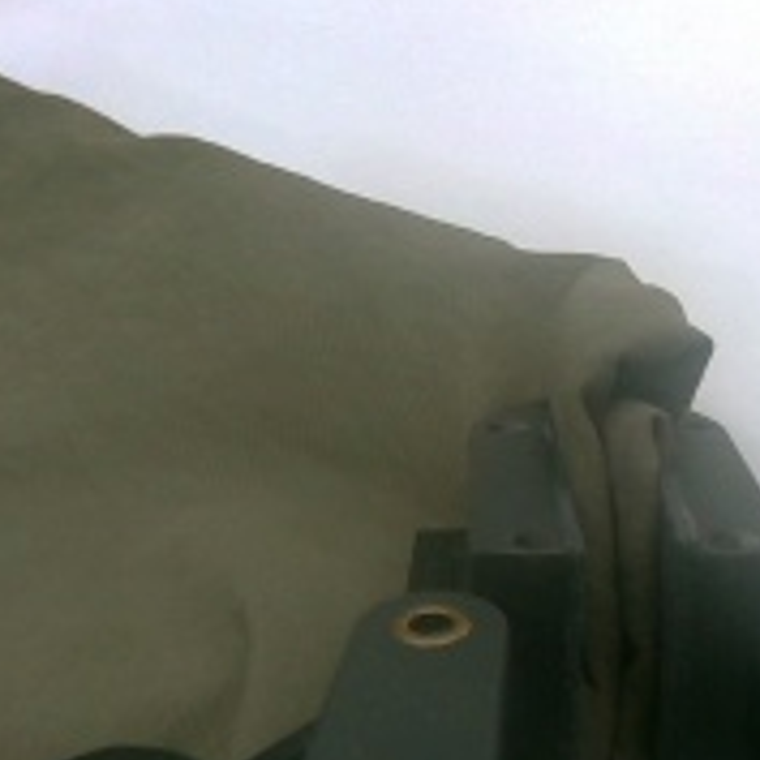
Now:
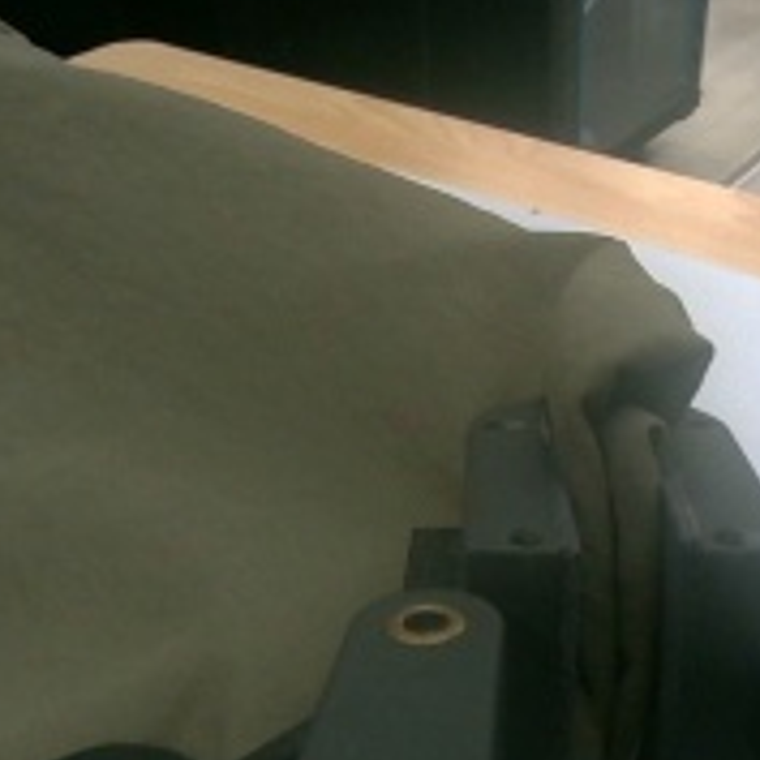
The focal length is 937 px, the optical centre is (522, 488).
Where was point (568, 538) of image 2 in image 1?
on the gripper
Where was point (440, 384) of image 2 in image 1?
moved
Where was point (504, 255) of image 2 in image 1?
moved
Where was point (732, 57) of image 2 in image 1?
out of view
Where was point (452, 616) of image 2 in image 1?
on the gripper
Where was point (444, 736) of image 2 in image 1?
on the gripper
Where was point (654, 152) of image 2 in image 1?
out of view
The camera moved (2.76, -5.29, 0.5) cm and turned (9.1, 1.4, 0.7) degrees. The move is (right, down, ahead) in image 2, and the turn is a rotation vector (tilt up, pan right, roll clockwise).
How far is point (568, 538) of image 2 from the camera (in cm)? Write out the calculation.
In image 1: it moves with the camera, so can't triangulate
Depth by eye ≈ 8.2 cm
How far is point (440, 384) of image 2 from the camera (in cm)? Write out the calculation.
In image 1: it moved, so can't triangulate
Depth by eye ≈ 13.4 cm
